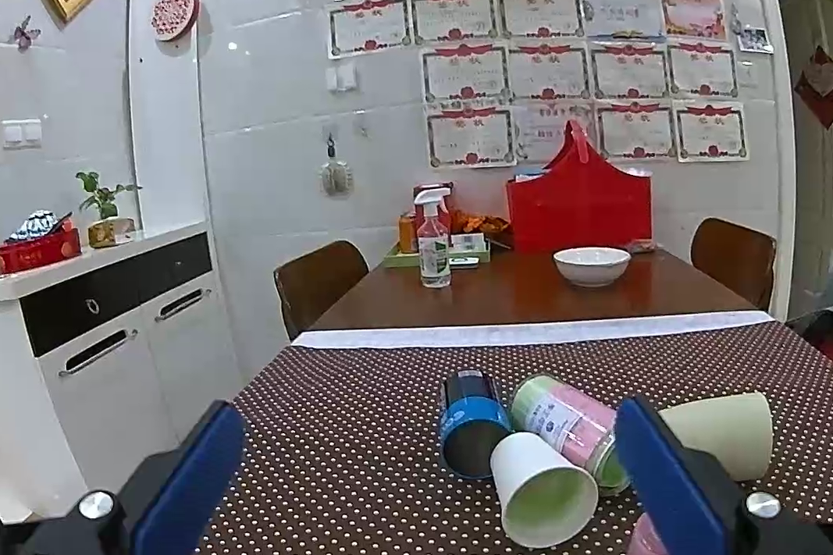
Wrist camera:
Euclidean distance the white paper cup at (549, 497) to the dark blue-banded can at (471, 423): 9.8cm
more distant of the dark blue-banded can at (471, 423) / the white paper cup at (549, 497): the dark blue-banded can
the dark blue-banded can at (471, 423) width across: 6.3cm
